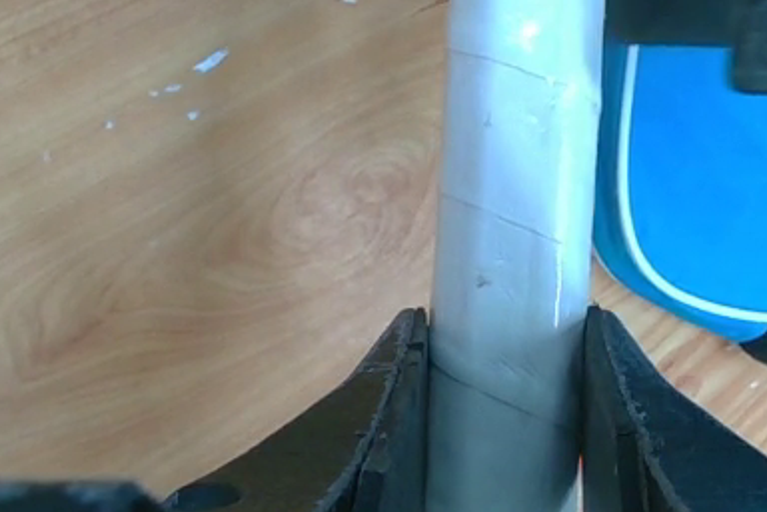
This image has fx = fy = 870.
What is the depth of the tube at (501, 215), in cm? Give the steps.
Physical span ≈ 2.4 cm
Opposite edges: (440, 212), (590, 221)
Span in the image = √((590 - 440)² + (221 - 212)²) = 150 px
Depth = focal length × physical span / span in the image = 870 × 2.4 / 150 = 13.9 cm
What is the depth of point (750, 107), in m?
0.26
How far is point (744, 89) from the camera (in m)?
0.12
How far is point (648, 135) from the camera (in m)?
0.24
